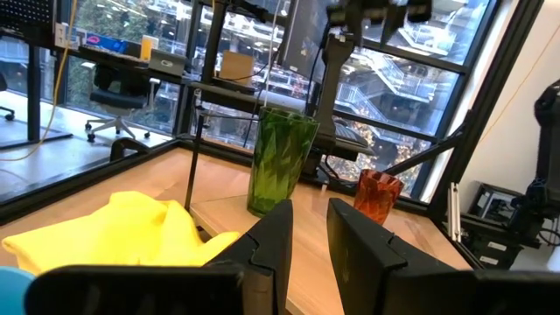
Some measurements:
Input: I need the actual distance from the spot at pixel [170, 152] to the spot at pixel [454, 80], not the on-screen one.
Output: 2811 millimetres.
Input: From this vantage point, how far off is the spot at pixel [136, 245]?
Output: 308 millimetres.
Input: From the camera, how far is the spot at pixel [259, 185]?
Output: 432 millimetres.
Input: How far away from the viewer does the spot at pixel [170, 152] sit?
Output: 696 millimetres.
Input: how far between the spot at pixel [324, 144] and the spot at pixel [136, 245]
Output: 504 millimetres.
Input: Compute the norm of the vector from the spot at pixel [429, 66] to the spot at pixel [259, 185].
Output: 2756 millimetres.
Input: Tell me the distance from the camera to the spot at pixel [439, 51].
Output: 2618 millimetres.
